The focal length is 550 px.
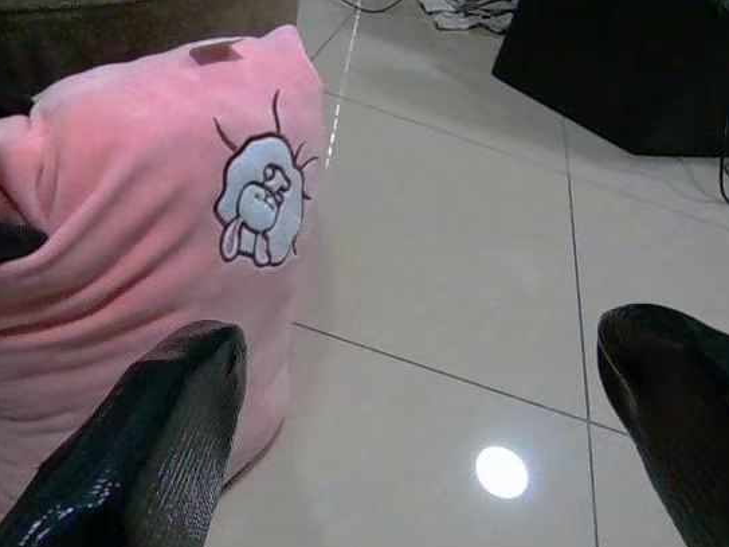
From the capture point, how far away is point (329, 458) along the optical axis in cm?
52.3

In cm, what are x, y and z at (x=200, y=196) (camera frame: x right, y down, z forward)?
(-8.8, -4.1, 29.5)

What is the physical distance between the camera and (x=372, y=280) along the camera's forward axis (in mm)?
716

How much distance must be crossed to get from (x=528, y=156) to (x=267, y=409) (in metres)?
0.76

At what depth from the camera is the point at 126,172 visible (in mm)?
259

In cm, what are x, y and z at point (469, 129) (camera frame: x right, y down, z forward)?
(20.5, -28.1, 106.2)

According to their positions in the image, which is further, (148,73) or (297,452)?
(297,452)

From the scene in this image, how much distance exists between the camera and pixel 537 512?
529 millimetres

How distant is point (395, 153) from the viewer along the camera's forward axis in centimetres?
93.6

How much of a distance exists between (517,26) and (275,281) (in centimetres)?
106.3

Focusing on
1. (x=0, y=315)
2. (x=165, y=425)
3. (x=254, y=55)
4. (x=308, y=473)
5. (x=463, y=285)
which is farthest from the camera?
(x=463, y=285)

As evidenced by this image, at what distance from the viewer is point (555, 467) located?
57.0 centimetres

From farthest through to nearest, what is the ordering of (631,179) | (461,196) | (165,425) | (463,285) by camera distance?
(631,179) > (461,196) > (463,285) > (165,425)

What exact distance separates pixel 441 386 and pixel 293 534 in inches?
9.03

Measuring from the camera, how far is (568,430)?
1.997 ft

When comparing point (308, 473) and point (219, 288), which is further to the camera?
point (308, 473)

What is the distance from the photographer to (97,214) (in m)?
0.26

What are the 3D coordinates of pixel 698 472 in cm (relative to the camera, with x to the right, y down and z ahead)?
(4.5, 2.7, 7.2)

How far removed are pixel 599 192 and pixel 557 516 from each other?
652mm

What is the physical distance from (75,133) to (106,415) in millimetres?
226

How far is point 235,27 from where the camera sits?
46.7 centimetres

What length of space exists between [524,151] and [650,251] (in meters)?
0.30

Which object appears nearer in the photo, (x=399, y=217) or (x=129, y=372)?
(x=129, y=372)
